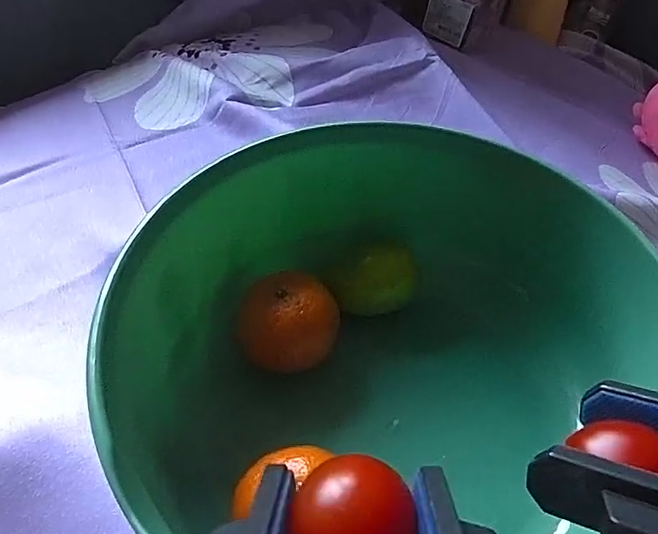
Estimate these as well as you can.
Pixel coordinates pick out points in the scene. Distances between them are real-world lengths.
(1) need distance the point at (343, 522) to the point at (217, 357)
Solution: Approx. 5.1in.
(2) Which is at less depth: the point at (291, 479) or the point at (238, 211)?
Solution: The point at (291, 479).
(3) From this vantage point, how far off is the point at (516, 320)?
Solution: Approx. 9.2in.
(4) the point at (204, 236) further than 17in from cam
True or false?
Solution: False.
(5) Between the point at (238, 211) and the point at (171, 420), how far is it?
Solution: Approx. 3.3in.
